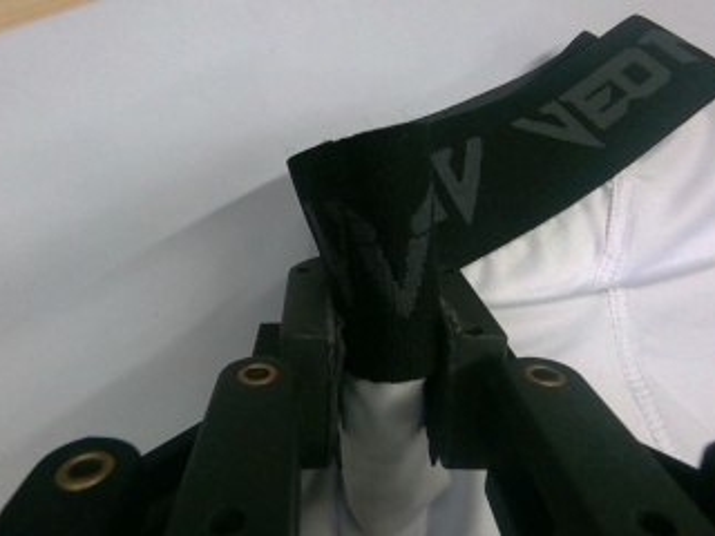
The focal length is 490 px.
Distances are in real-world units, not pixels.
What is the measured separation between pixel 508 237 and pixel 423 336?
0.038 metres

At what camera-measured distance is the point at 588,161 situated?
130 mm

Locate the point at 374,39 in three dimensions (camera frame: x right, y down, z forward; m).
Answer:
(0.005, -0.078, 0.165)

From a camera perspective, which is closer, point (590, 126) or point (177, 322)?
point (177, 322)

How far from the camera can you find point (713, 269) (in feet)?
0.427

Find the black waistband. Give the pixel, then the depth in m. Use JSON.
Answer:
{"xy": [528, 146], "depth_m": 0.120}

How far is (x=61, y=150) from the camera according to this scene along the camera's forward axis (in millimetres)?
122

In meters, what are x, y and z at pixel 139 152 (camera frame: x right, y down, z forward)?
(-0.059, -0.031, 0.127)

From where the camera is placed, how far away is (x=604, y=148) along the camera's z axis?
0.137 meters

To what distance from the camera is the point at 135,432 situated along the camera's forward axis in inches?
3.82

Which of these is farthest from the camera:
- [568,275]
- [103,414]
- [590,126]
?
[590,126]

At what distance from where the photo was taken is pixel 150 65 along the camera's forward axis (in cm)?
14.1

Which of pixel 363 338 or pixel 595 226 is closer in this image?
pixel 363 338

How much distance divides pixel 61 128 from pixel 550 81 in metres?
0.135

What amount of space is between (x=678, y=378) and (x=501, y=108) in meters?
0.077

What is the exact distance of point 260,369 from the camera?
69mm

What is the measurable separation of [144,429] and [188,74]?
10.2 cm

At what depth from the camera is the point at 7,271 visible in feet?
0.348
